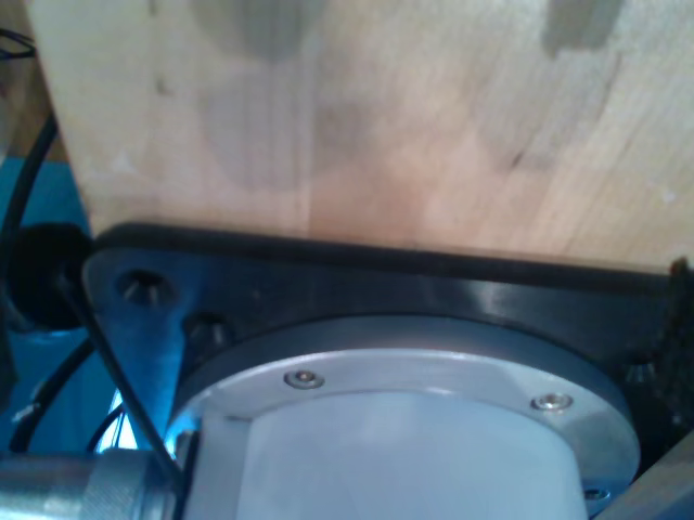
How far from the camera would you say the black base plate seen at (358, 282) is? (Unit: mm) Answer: 131
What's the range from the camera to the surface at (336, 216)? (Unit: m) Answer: 0.126
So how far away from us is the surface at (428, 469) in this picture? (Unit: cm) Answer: 13.6
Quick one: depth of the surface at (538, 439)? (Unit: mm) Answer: 150
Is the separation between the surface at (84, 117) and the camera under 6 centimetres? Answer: no
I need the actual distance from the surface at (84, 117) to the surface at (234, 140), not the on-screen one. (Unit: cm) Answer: 2.5
